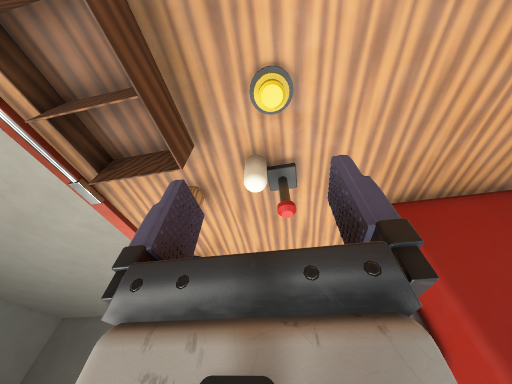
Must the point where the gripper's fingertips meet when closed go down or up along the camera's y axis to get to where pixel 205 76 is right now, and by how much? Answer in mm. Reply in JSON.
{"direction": "up", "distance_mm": 175}

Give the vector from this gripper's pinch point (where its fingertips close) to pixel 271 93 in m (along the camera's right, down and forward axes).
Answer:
(0.020, -0.141, 0.141)

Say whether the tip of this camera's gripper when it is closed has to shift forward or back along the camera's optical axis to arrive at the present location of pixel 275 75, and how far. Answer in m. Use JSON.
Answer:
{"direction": "forward", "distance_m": 0.138}

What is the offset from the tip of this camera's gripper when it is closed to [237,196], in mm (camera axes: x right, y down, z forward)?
(-47, 13, 329)

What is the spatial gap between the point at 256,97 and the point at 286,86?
4.7 cm

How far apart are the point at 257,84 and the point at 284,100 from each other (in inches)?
1.87

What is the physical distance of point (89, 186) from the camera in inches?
16.91

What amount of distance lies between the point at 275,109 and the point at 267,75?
0.049 metres

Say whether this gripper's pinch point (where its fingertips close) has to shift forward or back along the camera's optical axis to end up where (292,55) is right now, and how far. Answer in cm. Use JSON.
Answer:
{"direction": "forward", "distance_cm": 13.6}

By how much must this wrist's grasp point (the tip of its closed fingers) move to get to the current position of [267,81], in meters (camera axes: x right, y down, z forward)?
(0.014, -0.155, 0.134)

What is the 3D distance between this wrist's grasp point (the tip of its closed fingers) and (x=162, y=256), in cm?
7.0

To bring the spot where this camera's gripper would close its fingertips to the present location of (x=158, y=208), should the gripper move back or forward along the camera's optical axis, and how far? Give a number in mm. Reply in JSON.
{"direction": "back", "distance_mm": 25}

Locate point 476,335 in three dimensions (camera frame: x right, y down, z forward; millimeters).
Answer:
(320, 208, 273)

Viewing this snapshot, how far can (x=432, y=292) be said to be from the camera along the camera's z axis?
34.1cm

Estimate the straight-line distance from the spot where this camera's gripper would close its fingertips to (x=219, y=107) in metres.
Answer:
0.242

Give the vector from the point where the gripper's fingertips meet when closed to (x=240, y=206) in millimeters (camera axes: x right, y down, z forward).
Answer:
(-42, 39, 354)

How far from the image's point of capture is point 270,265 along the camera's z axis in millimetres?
63

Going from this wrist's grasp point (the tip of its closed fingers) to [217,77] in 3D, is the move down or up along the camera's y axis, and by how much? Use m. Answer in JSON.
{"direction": "up", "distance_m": 0.173}

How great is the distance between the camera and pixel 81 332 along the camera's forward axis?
13.684 feet

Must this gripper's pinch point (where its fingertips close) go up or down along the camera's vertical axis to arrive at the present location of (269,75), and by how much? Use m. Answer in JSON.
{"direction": "up", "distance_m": 0.165}
